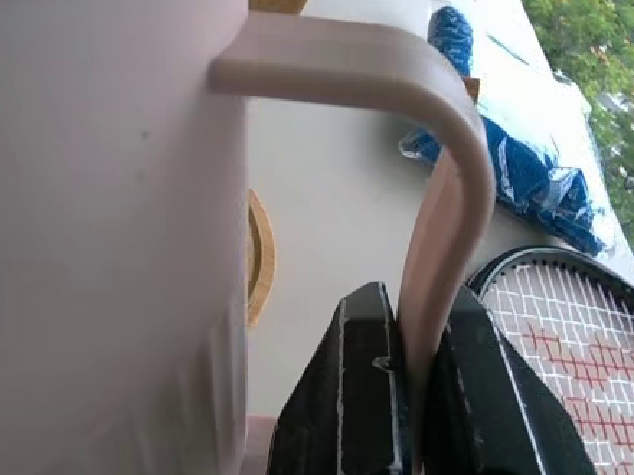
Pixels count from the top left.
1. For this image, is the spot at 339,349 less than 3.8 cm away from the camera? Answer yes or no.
no
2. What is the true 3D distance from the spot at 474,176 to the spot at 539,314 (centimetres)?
27.2
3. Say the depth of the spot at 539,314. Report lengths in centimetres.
30.5
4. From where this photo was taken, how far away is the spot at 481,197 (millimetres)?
61
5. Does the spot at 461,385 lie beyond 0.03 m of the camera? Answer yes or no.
yes
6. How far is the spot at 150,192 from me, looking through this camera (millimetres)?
65
